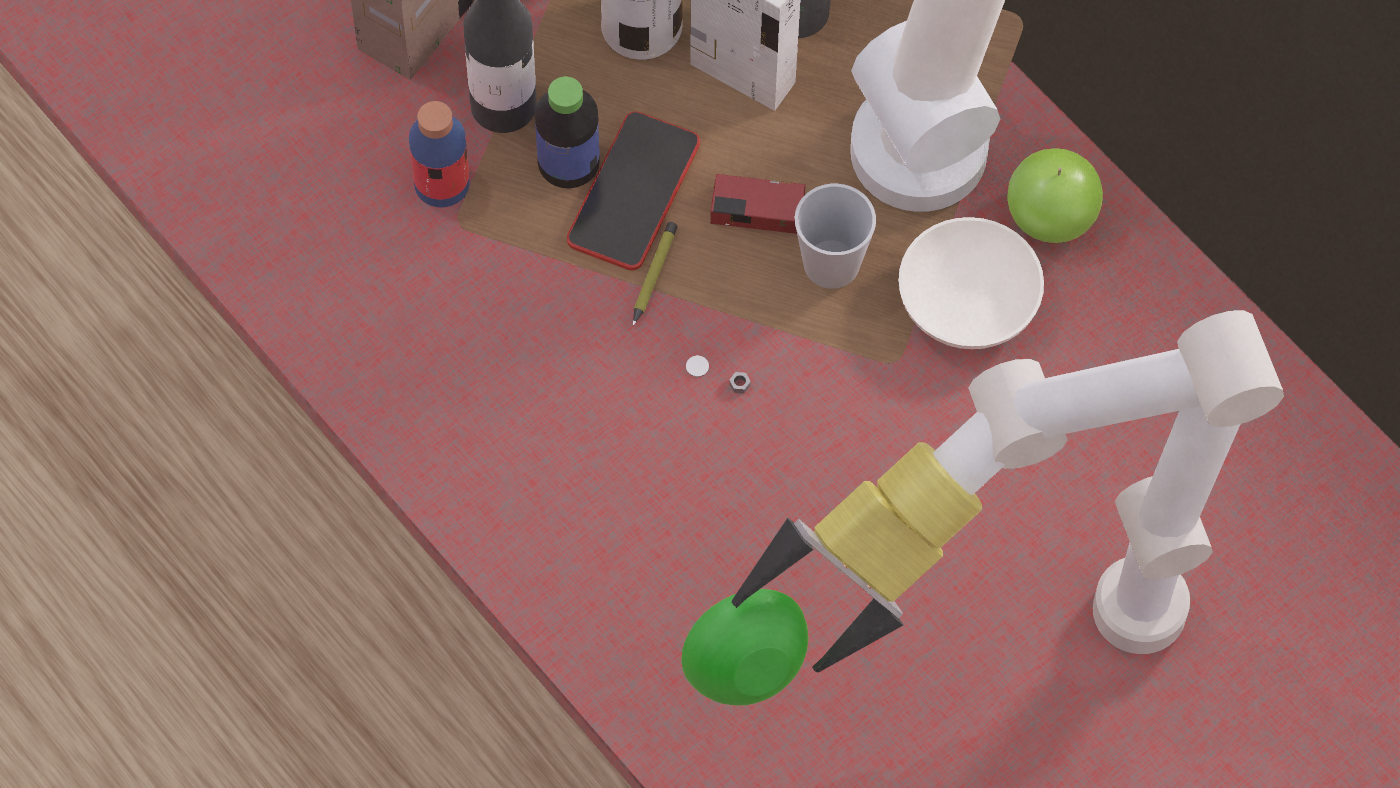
Q1. How far into the scene is the cup at (834, 233), counting from the camera in centimetres? No need to be exact. Number only.
A1. 342

Q2. Based on this photo, what's the distance between the nut at (739, 377) and the phone at (633, 190) in centimetres? No need to be exact. Number only.
A2. 21

Q3. From where this photo was taken, how far away is the phone at (633, 190) in centimetres? No need to be exact. Number only.
A3. 345

Q4. I'd like the distance from the camera to the coin at (697, 366). Give it in centimetres. No need to be exact. Number only.
A4. 338

Q5. How far apart, point to point, are the coin at (697, 366) and the cup at (834, 233) in centimetres? No need to be exact. Number only.
A5. 17

Q6. What distance is the spot at pixel (718, 42) from the camera at in centimetres? No need to be exact. Number only.
A6. 345

